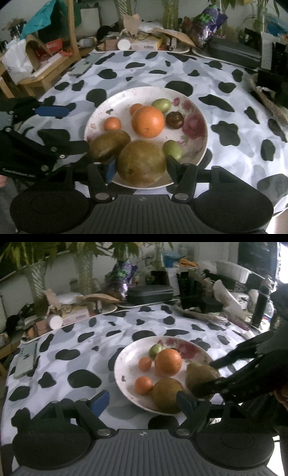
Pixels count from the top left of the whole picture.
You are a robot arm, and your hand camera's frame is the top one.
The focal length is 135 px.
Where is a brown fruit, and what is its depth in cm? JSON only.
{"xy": [141, 163], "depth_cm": 11.2}
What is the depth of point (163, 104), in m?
0.24
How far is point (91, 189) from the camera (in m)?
0.06
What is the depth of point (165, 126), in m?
0.24
